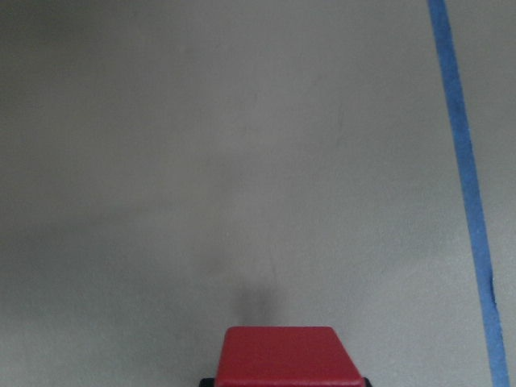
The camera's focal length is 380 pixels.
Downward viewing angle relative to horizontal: 84 deg
